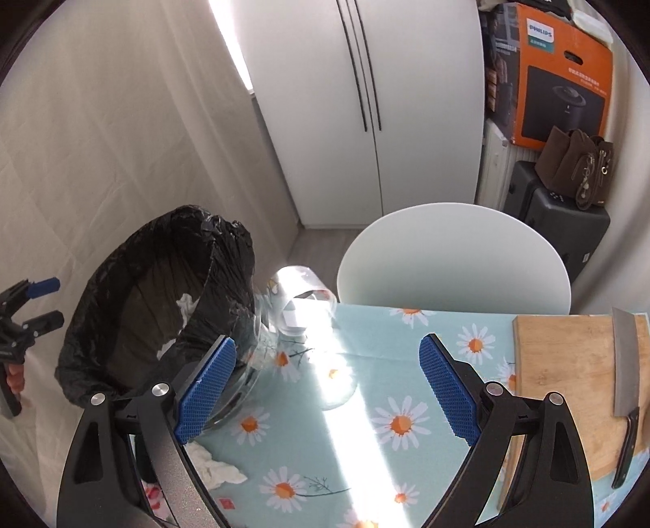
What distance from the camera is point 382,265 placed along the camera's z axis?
373 mm

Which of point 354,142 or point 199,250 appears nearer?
point 199,250

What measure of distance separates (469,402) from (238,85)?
1199 mm

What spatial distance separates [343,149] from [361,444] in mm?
1136

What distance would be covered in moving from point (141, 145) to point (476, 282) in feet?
2.704

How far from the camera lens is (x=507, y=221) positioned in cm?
28.3

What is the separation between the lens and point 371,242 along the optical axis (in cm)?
36.5

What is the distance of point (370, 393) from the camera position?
261 millimetres

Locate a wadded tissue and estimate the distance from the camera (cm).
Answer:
(215, 467), 20.8 cm

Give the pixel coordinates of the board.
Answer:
(569, 386)

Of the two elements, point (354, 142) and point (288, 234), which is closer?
point (354, 142)

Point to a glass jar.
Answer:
[301,301]

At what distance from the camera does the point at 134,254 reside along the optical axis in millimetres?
272

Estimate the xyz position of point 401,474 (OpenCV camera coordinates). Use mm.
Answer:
(82, 219, 191)

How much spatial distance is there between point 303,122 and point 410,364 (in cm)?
109.1

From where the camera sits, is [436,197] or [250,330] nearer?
[250,330]

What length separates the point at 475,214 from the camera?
305 mm

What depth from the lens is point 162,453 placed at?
0.041 m

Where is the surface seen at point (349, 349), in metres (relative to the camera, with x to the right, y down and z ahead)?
(0.032, 0.100, 0.301)

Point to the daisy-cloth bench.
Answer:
(366, 427)

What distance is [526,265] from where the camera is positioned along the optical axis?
10.63 inches
